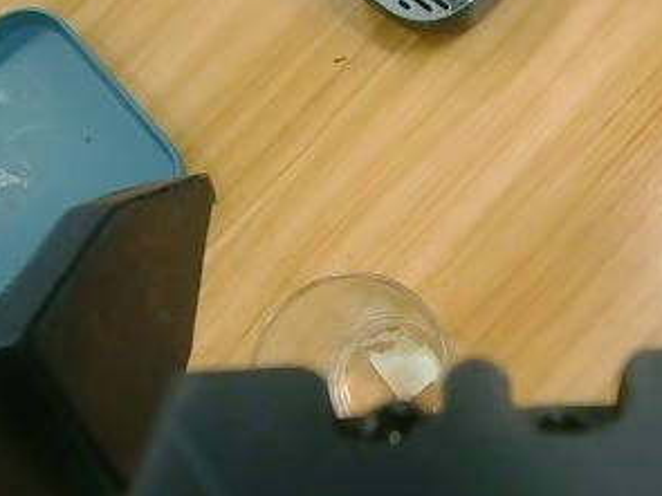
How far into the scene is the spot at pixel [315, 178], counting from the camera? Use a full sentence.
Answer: The spot at pixel [315, 178] lies at roughly 34.8 centimetres from the camera.
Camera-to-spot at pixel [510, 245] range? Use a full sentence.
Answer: Measured from the camera, the spot at pixel [510, 245] is 30.9 centimetres away.
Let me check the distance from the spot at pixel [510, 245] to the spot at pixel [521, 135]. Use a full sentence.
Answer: A straight line from the spot at pixel [510, 245] to the spot at pixel [521, 135] would be 5.7 centimetres long.
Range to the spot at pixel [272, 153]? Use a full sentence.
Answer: From the viewpoint of this photo, the spot at pixel [272, 153] is 35.9 centimetres away.
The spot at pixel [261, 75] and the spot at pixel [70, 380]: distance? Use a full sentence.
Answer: The direct distance between the spot at pixel [261, 75] and the spot at pixel [70, 380] works out to 30.5 centimetres.
